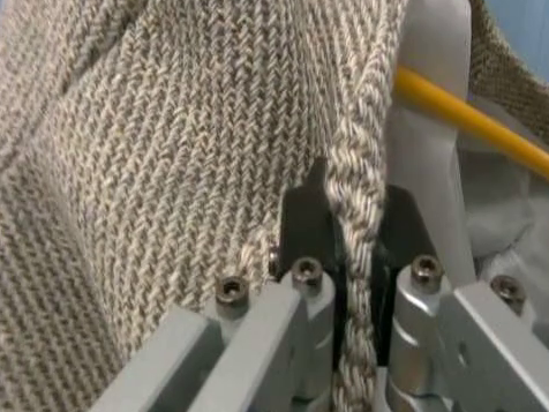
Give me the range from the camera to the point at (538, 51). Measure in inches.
23.4
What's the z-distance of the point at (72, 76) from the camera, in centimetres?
16.0
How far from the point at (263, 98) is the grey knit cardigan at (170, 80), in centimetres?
3.7
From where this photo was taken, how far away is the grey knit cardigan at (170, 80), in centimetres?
14.8
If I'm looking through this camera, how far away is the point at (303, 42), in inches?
5.7
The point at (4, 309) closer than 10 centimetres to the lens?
no
